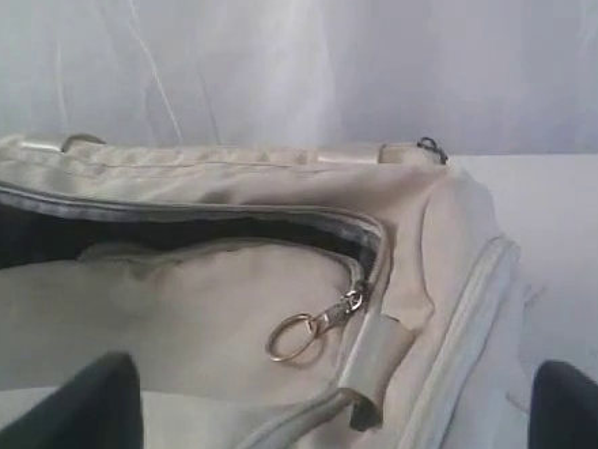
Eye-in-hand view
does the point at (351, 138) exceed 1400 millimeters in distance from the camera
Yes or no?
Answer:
no
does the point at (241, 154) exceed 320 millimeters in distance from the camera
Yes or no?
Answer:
yes
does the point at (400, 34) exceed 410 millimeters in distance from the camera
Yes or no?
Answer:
yes
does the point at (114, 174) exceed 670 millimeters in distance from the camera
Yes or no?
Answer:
no
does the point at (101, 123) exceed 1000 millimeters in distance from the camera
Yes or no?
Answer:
no
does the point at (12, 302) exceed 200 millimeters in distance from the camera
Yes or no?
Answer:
yes
